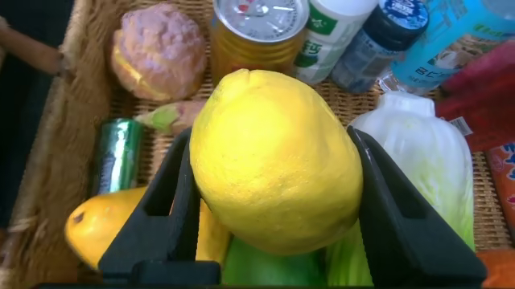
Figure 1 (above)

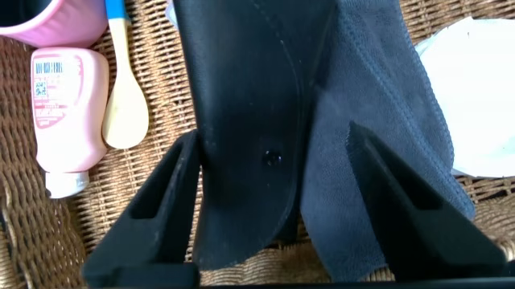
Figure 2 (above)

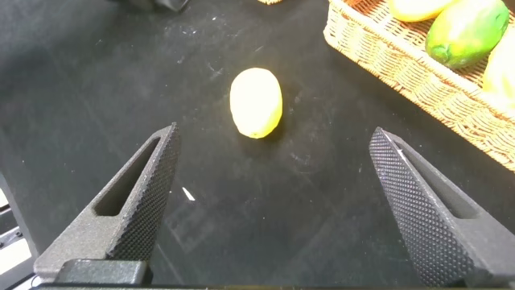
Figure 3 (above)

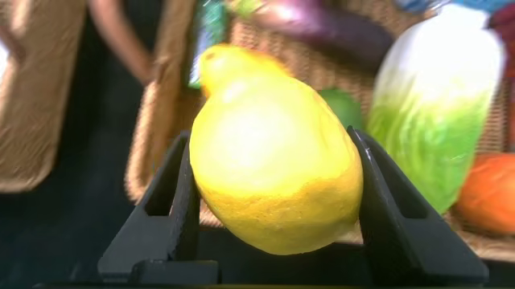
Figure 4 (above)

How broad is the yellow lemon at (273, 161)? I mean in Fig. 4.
About 6.7 cm
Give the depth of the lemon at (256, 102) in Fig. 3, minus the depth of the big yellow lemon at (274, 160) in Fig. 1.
20.6 cm
